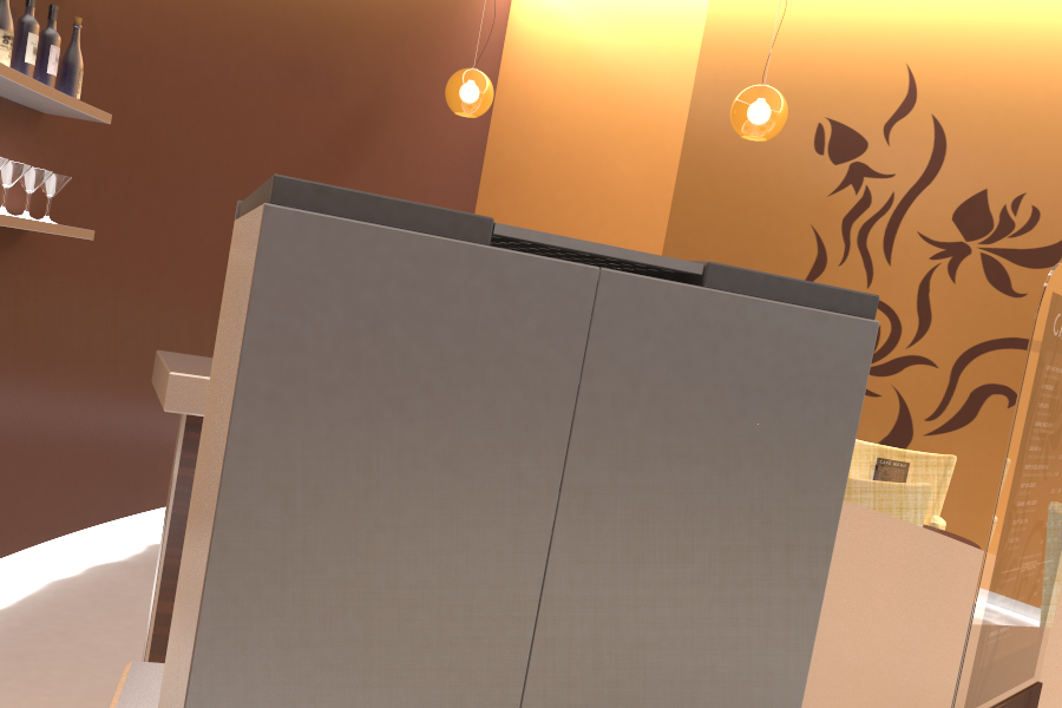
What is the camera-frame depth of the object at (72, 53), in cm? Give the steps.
Opposite edges: (76, 16), (67, 95)
Real span parallel to the image plane: about 27.8 cm
Span in pixels = sqrt((76 - 67)^2 + (95 - 16)^2) = 80 px
Focal length: about 1050 px
Distance from the camera = focal length * real span / span in pixels = 1050 * 27.8 / 80 = 364.9 cm
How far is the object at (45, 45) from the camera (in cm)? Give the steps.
Opposite edges: (55, 5), (44, 84)
Real span parallel to the image plane: about 26.8 cm
Span in pixels = sqrt((55 - 44)^2 + (84 - 5)^2) = 80 px
Distance from the camera = focal length * real span / span in pixels = 1050 * 26.8 / 80 = 351.8 cm
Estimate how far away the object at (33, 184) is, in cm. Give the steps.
Opposite edges: (31, 166), (31, 218)
Real span parallel to the image plane: about 17.6 cm
Span in pixels = 218 - 166 = 52 px
Distance from the camera = focal length * real span / span in pixels = 1050 * 17.6 / 52 = 355.4 cm
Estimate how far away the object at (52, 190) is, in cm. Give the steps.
Opposite edges: (52, 171), (47, 222)
Real span parallel to the image plane: about 18.4 cm
Span in pixels = sqrt((52 - 47)^2 + (222 - 171)^2) = 51 px
Distance from the camera = focal length * real span / span in pixels = 1050 * 18.4 / 51 = 378.8 cm
